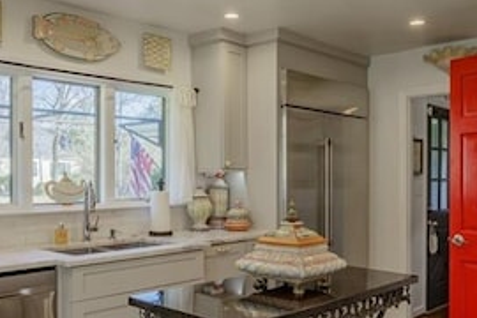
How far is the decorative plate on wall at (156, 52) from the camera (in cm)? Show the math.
Endpoints: (157, 33), (157, 72)
Real span ≈ 29.4 cm
Apparent span = 72 - 33 = 39 px
Focal length ≈ 550 px
Depth = focal length · real span / apparent span = 550 · 29.4 / 39 = 414.6 cm
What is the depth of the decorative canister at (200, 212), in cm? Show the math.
Endpoints: (199, 189), (199, 230)
Real span ≈ 32.9 cm
Apparent span = 230 - 189 = 41 px
Depth = focal length · real span / apparent span = 550 · 32.9 / 41 = 441.3 cm
